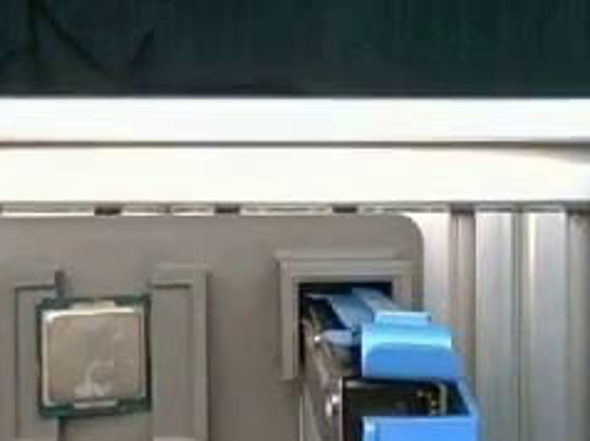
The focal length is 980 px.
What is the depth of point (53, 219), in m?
0.320
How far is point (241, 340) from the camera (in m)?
0.321
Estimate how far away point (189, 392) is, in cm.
31.4
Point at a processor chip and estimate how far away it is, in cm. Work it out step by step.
Location: (92, 338)
Endpoints: (94, 301), (94, 412)
Span in pixels = 412 - 301 = 111 px
Actual span: about 3.6 cm
Distance = focal length * actual span / span in pixels = 980 * 3.6 / 111 = 31.8 cm
